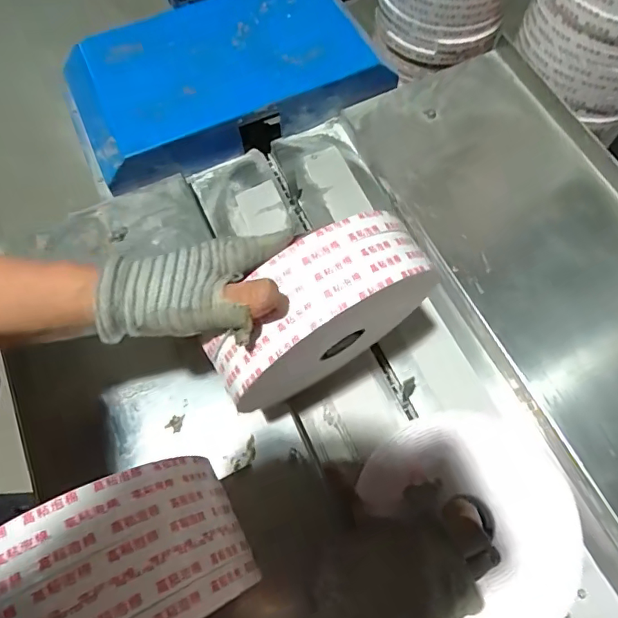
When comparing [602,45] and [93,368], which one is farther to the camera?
[602,45]

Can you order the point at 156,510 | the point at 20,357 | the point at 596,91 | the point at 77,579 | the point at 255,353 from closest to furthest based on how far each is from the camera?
the point at 77,579, the point at 156,510, the point at 255,353, the point at 20,357, the point at 596,91

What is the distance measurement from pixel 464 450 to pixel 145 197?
0.41 m

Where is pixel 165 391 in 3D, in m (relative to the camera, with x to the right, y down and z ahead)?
(-0.130, 0.075, 0.433)

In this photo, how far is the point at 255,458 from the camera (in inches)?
16.30

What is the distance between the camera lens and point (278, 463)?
1.352 feet

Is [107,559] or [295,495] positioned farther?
[295,495]

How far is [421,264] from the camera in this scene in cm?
31.3

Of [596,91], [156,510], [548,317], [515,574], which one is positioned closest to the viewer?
[156,510]

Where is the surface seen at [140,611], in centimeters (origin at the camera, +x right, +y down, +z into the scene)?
(-8.0, 14.4, 22.8)

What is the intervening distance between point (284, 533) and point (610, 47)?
1.839 feet

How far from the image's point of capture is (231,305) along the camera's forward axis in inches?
10.69

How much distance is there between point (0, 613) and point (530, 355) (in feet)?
1.43

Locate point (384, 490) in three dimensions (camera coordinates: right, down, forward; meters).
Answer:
(0.064, 0.152, 0.402)

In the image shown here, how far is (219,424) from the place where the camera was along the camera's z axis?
1.401 feet

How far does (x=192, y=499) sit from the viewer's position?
0.28 m

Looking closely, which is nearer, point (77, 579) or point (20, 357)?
point (77, 579)

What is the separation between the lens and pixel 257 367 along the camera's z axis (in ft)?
0.96

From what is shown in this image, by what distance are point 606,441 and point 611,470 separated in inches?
1.00

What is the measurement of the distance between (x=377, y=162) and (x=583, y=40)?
240mm

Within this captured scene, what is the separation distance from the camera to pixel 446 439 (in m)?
0.41

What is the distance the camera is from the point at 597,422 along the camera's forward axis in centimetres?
42.8

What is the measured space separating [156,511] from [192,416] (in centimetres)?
17.2
